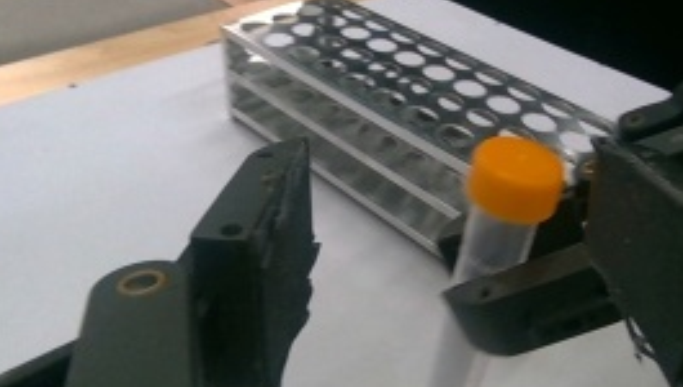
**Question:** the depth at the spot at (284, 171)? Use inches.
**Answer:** Its depth is about 3.7 in.

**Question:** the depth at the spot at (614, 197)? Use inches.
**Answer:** Its depth is about 3.5 in.

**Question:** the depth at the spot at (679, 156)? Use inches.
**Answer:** Its depth is about 5.6 in.

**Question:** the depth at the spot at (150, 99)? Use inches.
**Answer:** Its depth is about 17.0 in.

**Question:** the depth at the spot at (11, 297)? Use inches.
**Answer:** Its depth is about 11.3 in.

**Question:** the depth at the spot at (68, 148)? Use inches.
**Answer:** Its depth is about 15.0 in.

